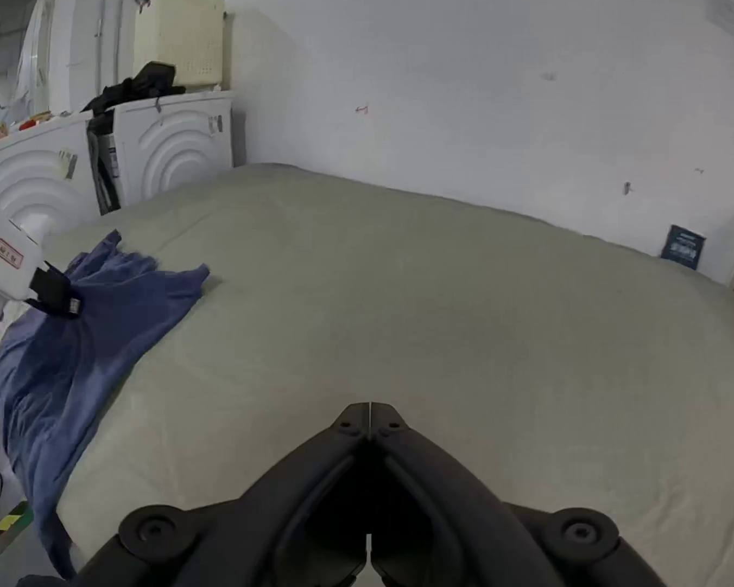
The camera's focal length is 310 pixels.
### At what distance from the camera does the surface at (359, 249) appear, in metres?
0.611 m or so.

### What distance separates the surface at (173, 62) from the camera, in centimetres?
86.8 cm from the camera.

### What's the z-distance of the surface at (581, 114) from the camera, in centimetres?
Looks like 69.4 cm.

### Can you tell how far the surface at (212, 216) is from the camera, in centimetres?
The surface at (212, 216) sits about 72.4 cm away.

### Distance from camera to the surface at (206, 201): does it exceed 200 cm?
Nope

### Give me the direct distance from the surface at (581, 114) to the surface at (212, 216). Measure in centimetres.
I get 113.2 cm.

